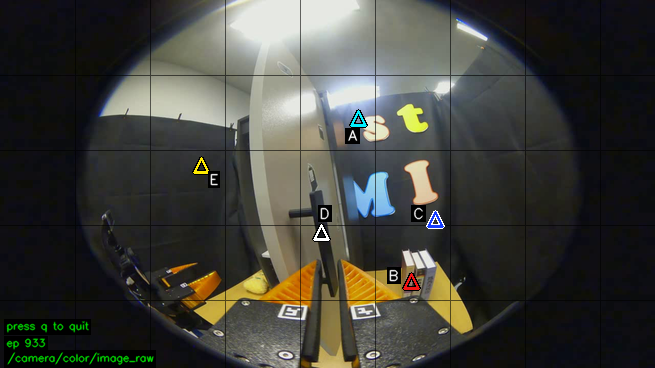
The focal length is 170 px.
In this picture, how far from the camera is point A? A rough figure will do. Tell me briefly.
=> Somewhere near 1064 millimetres.
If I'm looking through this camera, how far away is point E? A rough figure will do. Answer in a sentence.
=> I'd estimate 941 millimetres.
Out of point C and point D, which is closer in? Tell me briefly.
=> Point D, by the look of it.
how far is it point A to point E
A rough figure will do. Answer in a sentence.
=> I'd say 1236 millimetres.
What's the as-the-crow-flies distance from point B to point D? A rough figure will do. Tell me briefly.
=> Close to 606 millimetres.
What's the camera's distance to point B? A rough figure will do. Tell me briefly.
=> Approximately 479 millimetres.
